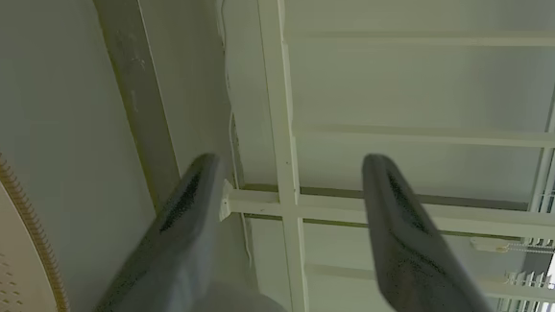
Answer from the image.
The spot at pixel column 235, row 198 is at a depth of 105.2cm.
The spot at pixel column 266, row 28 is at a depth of 79.5cm.
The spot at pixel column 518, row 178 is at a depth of 107.0cm.
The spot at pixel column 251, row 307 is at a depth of 74.1cm.
